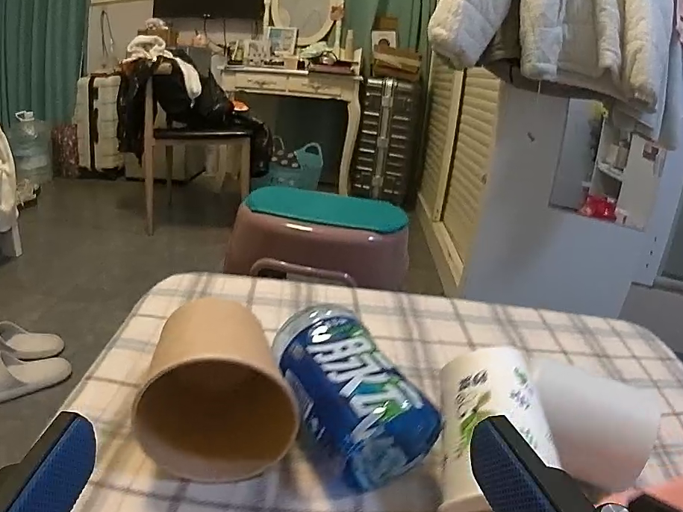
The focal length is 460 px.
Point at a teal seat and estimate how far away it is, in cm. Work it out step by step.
Location: (322, 232)
Endpoints: (233, 227), (407, 245)
Apparent span = sqrt((407 - 233)**2 + (245 - 227)**2) = 175 px
Physical span ~ 31.9 cm
Distance from the camera = focal length * physical span / apparent span = 460 * 31.9 / 175 = 83.9 cm
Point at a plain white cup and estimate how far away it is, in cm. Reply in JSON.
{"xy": [594, 422], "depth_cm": 21.9}
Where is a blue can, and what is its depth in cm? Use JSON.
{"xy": [355, 396], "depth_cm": 23.2}
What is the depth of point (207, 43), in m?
2.489
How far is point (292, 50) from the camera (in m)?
2.333
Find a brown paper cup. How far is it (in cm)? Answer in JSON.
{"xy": [217, 392], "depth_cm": 29.4}
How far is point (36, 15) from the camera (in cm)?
259.8
